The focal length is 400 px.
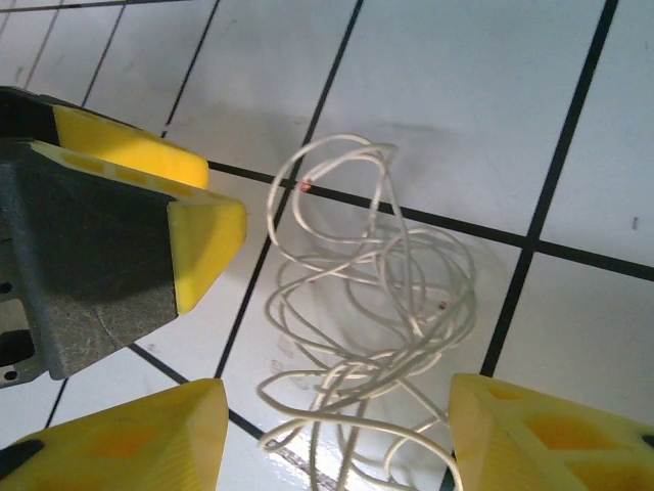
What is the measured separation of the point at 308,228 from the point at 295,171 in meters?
0.029

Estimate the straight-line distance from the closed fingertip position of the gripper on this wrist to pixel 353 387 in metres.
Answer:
0.052

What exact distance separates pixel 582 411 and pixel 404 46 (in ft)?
0.490

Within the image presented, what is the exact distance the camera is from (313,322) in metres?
0.159

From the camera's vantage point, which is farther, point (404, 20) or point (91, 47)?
point (91, 47)

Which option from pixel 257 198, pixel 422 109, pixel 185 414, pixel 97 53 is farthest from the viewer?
pixel 97 53

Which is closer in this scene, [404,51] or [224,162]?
[404,51]

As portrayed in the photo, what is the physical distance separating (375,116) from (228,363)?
0.121m

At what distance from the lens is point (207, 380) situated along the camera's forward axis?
8.8cm

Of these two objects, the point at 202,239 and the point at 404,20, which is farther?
the point at 404,20

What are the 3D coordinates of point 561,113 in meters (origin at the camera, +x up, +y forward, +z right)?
(0.045, 0.132, 0.078)

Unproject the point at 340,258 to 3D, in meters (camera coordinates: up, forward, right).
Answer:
(-0.003, 0.159, 0.006)

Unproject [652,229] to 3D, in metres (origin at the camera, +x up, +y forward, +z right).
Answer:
(0.006, 0.114, 0.093)

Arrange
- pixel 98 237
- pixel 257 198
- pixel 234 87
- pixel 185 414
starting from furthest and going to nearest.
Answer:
pixel 234 87
pixel 257 198
pixel 98 237
pixel 185 414

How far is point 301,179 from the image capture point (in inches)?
6.92

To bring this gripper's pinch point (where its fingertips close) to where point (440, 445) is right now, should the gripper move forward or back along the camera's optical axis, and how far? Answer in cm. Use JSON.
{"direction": "forward", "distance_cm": 3.4}

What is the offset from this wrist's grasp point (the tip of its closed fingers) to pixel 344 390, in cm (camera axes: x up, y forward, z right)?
(-1.5, 4.8, 0.4)

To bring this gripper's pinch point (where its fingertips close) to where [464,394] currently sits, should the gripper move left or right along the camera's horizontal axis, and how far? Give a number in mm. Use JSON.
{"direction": "right", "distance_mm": 27}

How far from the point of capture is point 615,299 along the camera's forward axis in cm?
11.4

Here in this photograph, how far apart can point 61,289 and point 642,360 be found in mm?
151

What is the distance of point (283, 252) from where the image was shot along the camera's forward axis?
15.3 centimetres

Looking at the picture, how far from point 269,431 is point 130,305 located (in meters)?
0.078

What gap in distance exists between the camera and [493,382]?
0.085 m

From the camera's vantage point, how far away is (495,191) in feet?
0.449

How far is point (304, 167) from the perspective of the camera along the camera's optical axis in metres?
0.178

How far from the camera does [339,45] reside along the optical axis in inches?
7.23

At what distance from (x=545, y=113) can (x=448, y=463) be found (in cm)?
11.8
